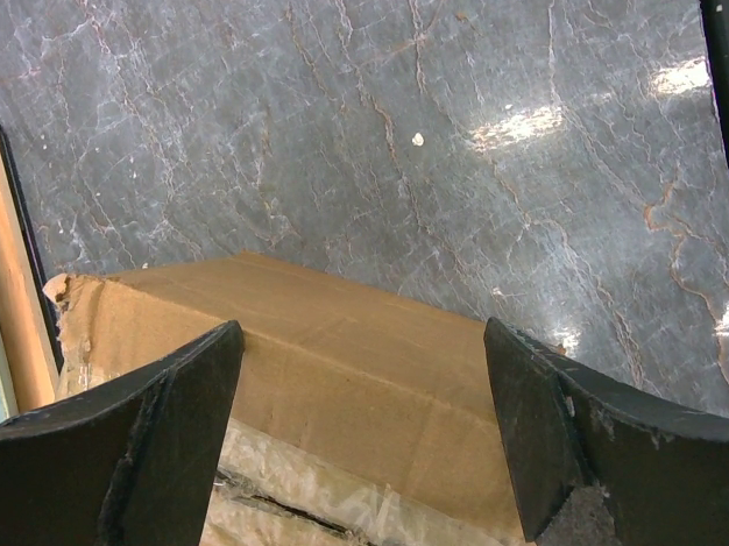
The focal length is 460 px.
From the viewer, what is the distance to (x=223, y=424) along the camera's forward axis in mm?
131

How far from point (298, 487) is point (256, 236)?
17.9 centimetres

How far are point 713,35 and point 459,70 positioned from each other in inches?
4.90

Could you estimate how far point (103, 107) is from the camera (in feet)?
1.026

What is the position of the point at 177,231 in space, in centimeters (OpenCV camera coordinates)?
(-12.5, -2.8, 30.7)

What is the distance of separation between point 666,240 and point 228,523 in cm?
24.6

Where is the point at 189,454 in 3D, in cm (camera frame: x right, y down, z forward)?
(-4.1, 4.3, 10.7)

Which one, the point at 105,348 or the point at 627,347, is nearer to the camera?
the point at 105,348

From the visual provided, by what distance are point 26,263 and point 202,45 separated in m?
0.200

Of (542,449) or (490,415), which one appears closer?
(542,449)

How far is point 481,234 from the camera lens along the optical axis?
0.260 m

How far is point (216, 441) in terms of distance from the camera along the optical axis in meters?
0.125

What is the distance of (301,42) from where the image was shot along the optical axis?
275 millimetres

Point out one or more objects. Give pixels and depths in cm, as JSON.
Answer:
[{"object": "tape", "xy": [306, 480], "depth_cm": 14.8}, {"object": "express box", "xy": [340, 377], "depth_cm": 14.3}]

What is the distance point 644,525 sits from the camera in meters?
0.066

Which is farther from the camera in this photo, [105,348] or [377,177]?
[377,177]

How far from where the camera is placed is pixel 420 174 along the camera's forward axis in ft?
0.871

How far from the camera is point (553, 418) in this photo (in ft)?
0.315
